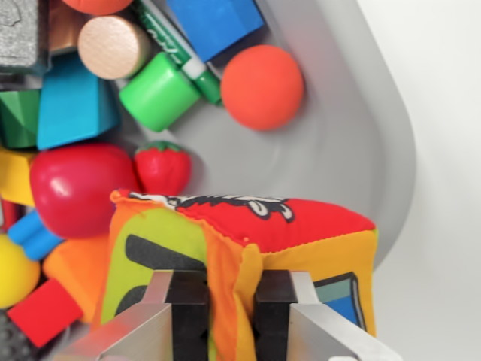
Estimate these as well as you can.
Someone told to hand over the right one of the orange ball at (x=263, y=83) and the red block at (x=49, y=310), as seen in this photo, gives the orange ball at (x=263, y=83). Was that wrong? no
If you stuck a marker halfway between the yellow ball at (x=19, y=271) and the blue cube at (x=214, y=24), which side of the marker would the blue cube at (x=214, y=24) be on, right or left? right
Would panning the wrist camera slightly right bring the yellow ball at (x=19, y=271) nearer the image centre? no
Looking at this photo's reflection in a mirror, which side of the picture is the red block at (x=49, y=310) on, left or right? right
If you slide a sheet of paper down over the printed photo from its top edge, which of the blue cube at (x=214, y=24) or the red block at (x=49, y=310) gets hidden first? the blue cube
